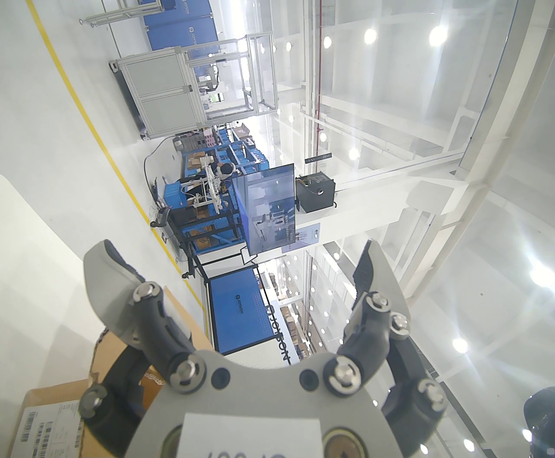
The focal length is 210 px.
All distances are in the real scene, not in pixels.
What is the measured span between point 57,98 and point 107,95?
880 mm

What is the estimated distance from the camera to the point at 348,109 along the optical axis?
15.662ft

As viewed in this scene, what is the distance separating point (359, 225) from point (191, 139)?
448.6 centimetres

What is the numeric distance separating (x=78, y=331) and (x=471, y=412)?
6523 millimetres

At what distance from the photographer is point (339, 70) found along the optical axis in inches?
185.86

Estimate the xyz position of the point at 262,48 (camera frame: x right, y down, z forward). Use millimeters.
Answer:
(-30, -2358, 2549)

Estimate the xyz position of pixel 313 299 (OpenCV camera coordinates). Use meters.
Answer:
(1.841, 2.540, 7.858)

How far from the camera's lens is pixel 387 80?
155.49 inches

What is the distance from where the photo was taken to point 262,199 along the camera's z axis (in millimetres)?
2239

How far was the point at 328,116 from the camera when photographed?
207.16 inches

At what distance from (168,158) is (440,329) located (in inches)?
273.36

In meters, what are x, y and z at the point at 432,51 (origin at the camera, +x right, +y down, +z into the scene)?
(2.531, -2.737, 2.832)

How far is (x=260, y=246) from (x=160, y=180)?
1.88 metres

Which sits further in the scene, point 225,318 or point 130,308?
point 225,318

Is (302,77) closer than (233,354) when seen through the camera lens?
No

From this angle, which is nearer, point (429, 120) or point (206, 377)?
point (206, 377)

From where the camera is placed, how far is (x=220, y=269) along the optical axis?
12.570ft

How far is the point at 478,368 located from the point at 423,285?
1918mm

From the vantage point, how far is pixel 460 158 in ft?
9.64

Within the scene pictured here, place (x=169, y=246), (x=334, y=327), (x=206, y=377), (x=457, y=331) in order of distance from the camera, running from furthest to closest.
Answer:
(x=334, y=327)
(x=457, y=331)
(x=169, y=246)
(x=206, y=377)

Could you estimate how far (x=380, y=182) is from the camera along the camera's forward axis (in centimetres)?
349.2

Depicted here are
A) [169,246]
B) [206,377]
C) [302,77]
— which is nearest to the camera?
[206,377]

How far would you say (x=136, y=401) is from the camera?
0.269 ft
